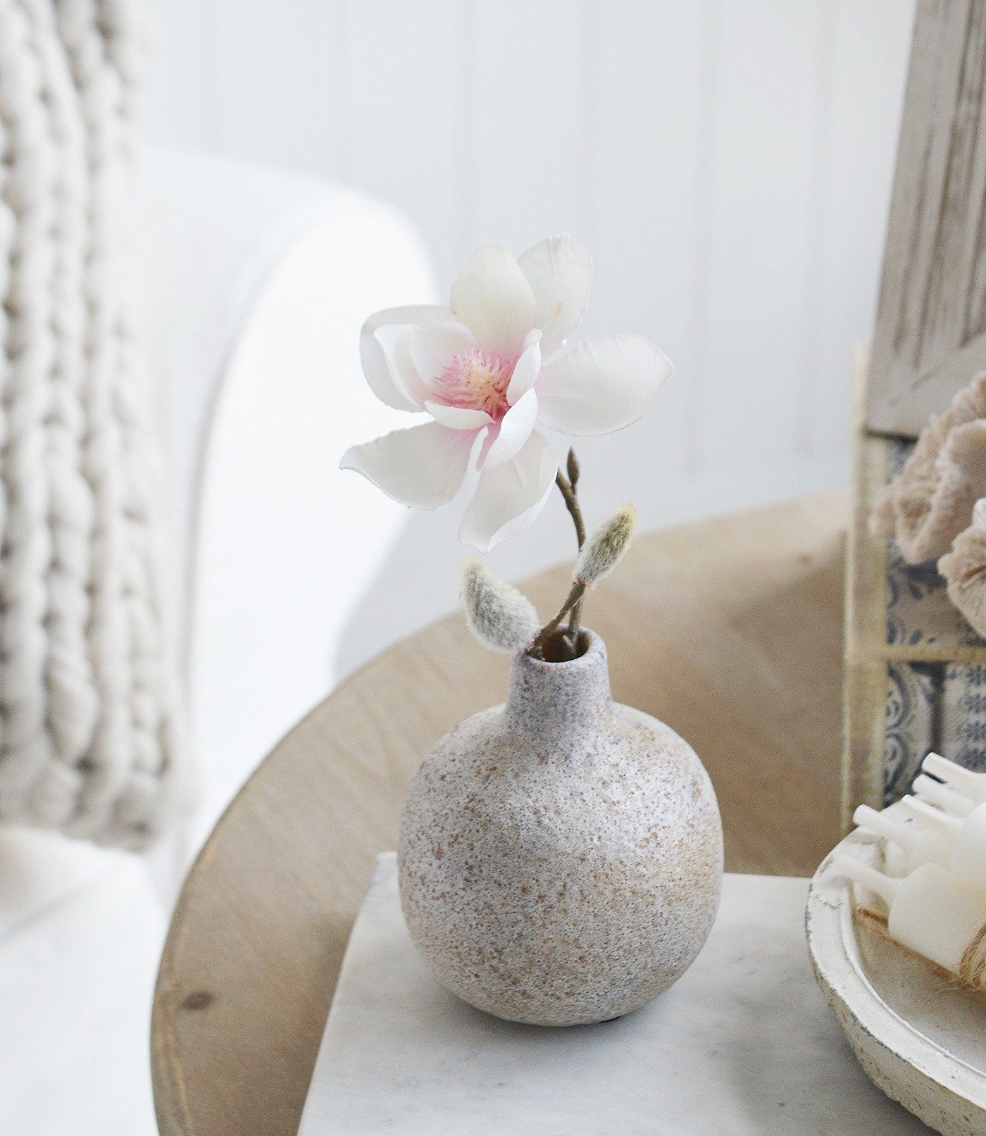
<question>Does the magnolia flower at x=498, y=387 have a width larger than 7 centimetres? Reply YES or NO.</question>
<answer>YES.</answer>
<question>For my lab report, what is the width of the speckled round vase at x=561, y=850?</question>
<answer>11.8 centimetres.</answer>
<question>Please estimate how far the white magnolia petal at x=415, y=463 lies from the magnolia stem at x=575, y=587.</question>
<answer>7.3 centimetres.</answer>
<question>depth from camera for the magnolia stem at x=575, y=587</question>
<answer>61.7 centimetres.</answer>
